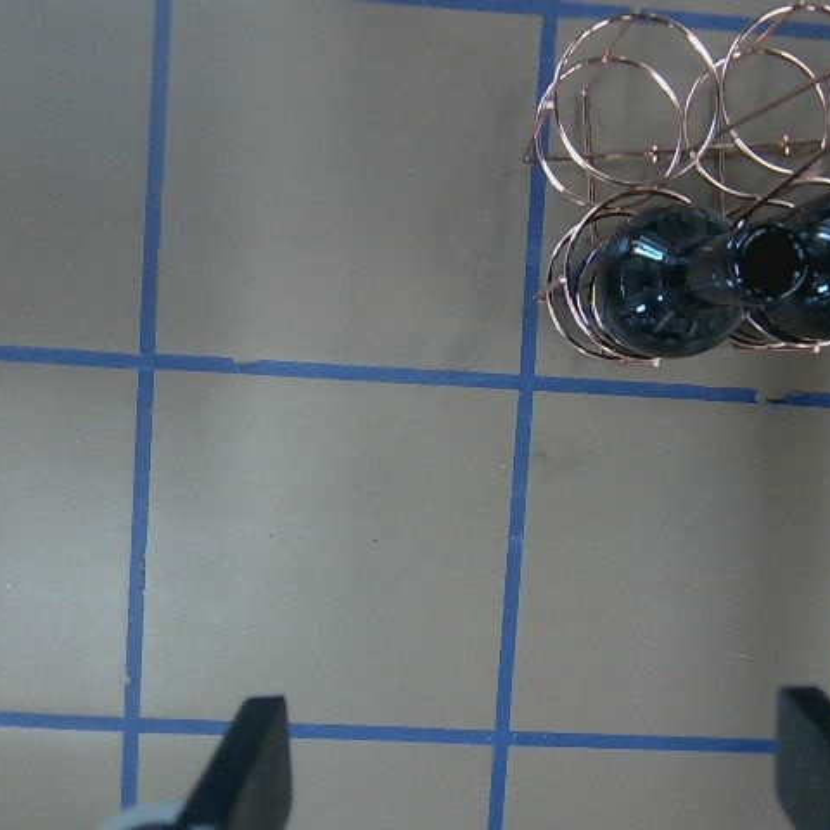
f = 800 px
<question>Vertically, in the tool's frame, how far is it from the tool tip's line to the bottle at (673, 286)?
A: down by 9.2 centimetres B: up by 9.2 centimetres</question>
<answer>B: up by 9.2 centimetres</answer>
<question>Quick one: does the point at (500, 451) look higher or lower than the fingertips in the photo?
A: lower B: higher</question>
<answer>B: higher</answer>
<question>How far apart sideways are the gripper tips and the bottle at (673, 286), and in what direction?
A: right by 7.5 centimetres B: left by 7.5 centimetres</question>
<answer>A: right by 7.5 centimetres</answer>
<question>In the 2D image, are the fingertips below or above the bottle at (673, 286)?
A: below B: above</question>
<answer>A: below</answer>
